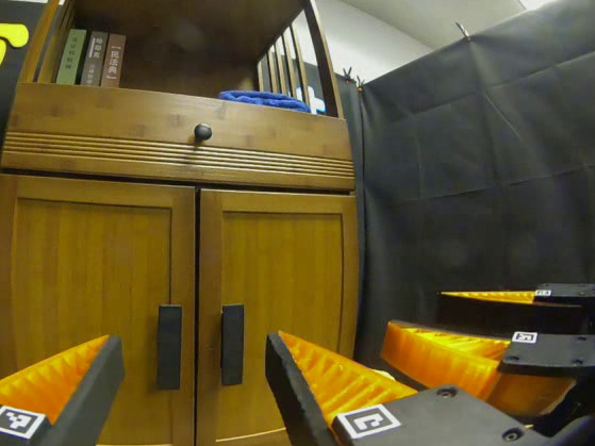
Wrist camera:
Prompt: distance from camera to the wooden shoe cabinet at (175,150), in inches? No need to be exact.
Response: Roughly 17 inches.

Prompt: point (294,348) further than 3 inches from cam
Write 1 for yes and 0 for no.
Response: 1

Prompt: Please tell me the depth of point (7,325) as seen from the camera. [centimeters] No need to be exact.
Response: Roughly 30 centimeters.

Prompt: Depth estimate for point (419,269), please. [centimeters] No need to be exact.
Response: Roughly 121 centimeters.

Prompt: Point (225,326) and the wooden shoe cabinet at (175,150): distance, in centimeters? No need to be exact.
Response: Roughly 28 centimeters.

